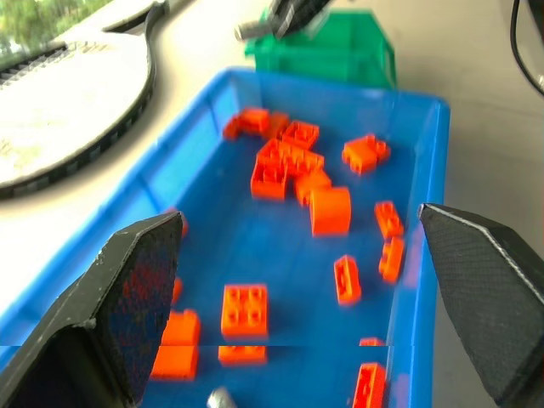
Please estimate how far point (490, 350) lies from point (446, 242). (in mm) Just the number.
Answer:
28
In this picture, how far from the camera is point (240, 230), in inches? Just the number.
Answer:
11
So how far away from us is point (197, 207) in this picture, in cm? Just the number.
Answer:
31
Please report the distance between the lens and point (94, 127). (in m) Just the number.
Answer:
0.39
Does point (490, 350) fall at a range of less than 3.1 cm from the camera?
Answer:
No.
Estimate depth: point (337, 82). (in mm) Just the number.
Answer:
352
